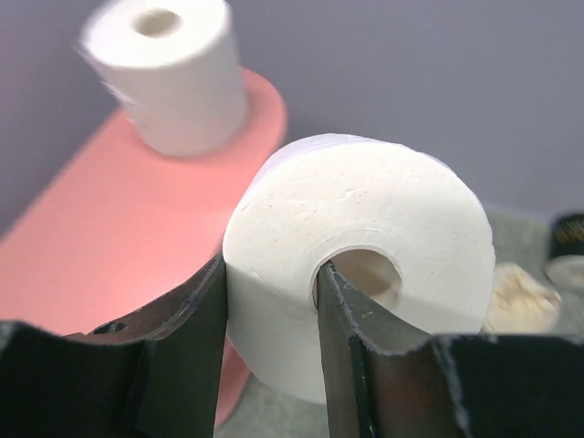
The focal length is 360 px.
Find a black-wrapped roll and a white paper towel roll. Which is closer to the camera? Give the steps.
Black-wrapped roll: pixel (564, 266), depth ≈ 58.5 cm
White paper towel roll: pixel (162, 54), depth ≈ 26.3 cm
Comparison: 26.3 < 58.5
Closer: white paper towel roll
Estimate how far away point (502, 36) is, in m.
0.443
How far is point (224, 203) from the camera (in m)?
0.312
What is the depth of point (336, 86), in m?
0.589
